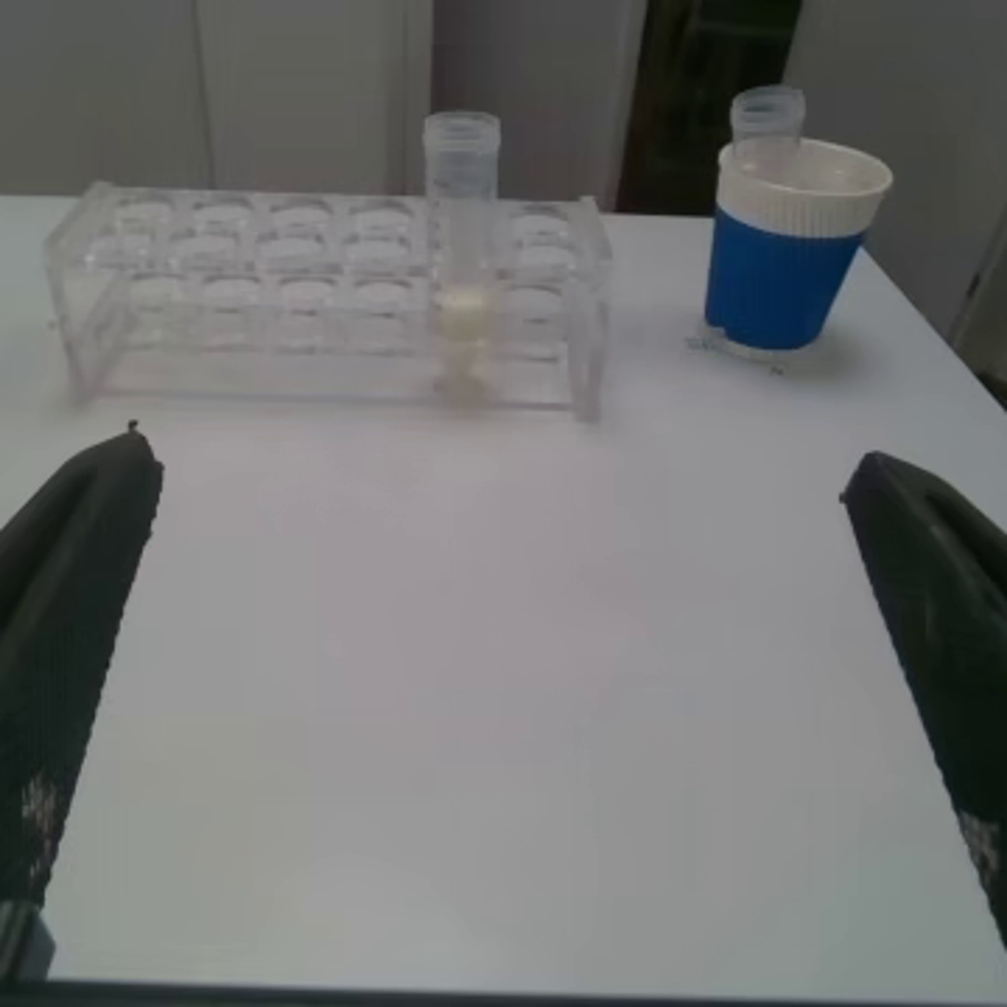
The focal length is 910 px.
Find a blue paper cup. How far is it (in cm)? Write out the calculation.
Location: (790, 222)
Edge pixels: (786, 351), (809, 142)
Span in the image = sqrt((809 - 786)^2 + (351 - 142)^2) = 210 px
True span: about 9.8 cm
Depth = focal length * true span / span in the image = 910 * 9.8 / 210 = 42.5 cm
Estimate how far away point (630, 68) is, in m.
1.134
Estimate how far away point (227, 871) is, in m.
0.245
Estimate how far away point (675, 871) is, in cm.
24.8
